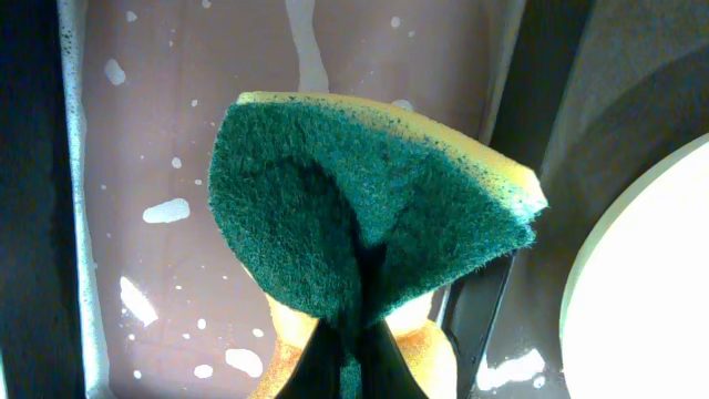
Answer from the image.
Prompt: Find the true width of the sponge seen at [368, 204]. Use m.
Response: 0.064 m.

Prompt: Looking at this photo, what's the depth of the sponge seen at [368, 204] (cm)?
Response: 8.3 cm.

